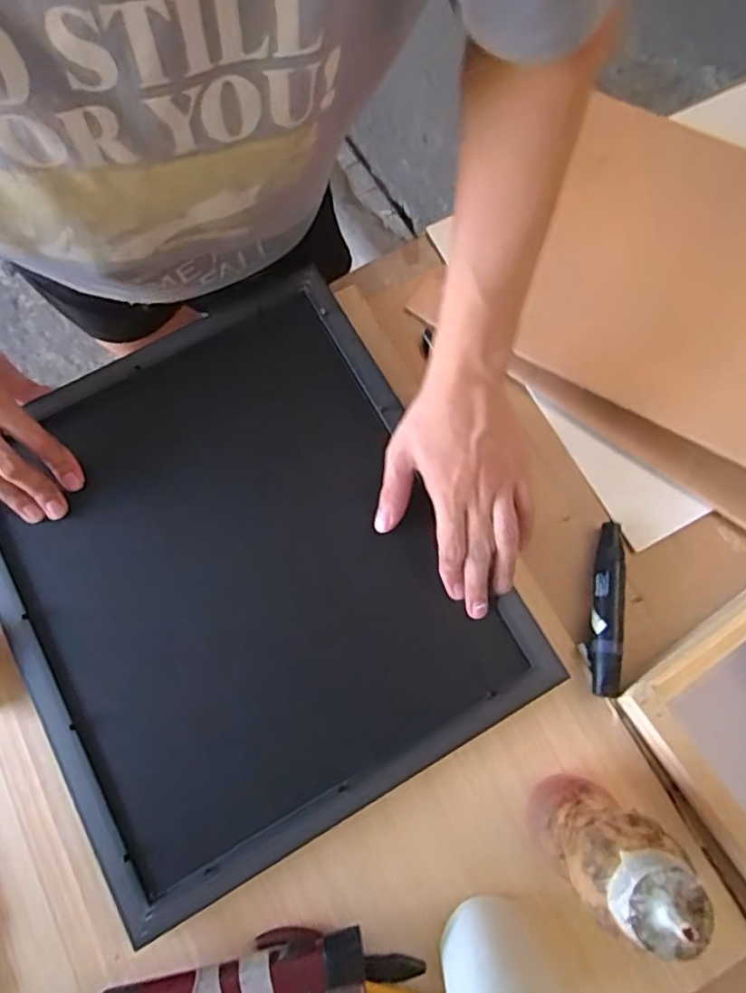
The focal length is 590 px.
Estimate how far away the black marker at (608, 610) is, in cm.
45.1
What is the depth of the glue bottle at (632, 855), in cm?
34.3
